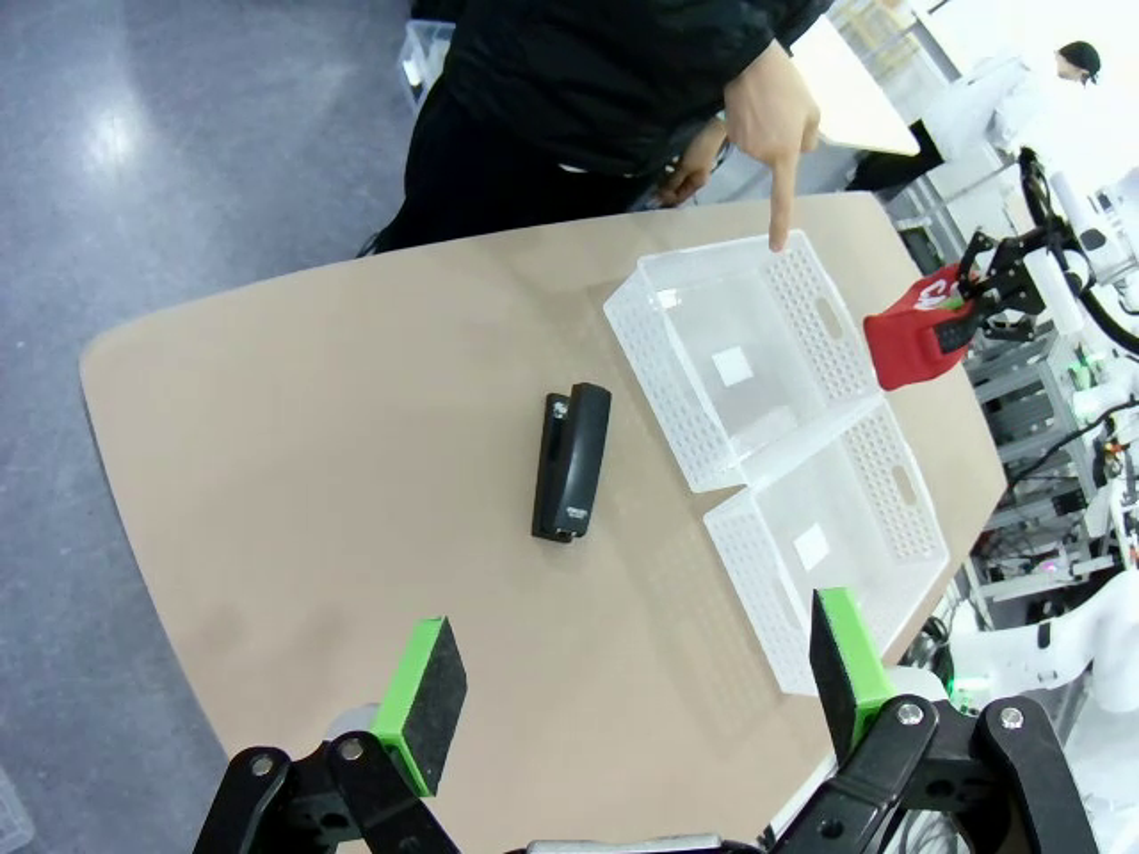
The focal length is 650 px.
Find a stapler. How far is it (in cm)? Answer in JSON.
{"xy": [570, 459], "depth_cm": 46.2}
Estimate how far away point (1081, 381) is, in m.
2.213
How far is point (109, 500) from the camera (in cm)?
102.4
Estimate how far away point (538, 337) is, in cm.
53.5
